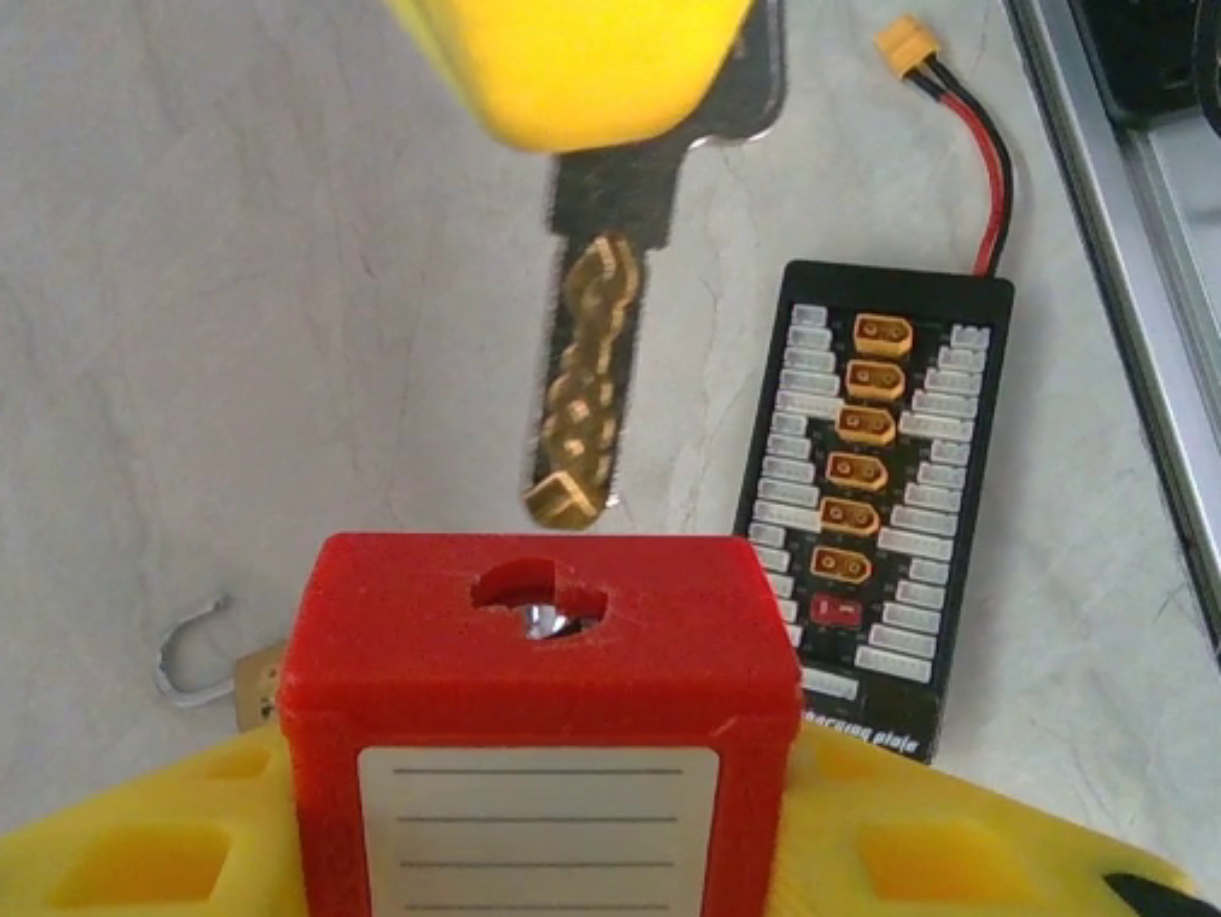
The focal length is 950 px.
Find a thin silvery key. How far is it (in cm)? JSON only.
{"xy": [611, 199], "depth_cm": 7.2}
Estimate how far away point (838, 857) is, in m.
0.07
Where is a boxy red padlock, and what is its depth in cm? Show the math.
Pixel: (536, 814)
Edge pixels: (295, 766), (783, 766)
Size in pixels = 783 - 295 = 488 px
Real size: about 3.5 cm
Depth = focal length * real size / size in pixels = 950 * 3.5 / 488 = 6.8 cm
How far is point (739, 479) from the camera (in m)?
0.31
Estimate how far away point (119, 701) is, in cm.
38.7
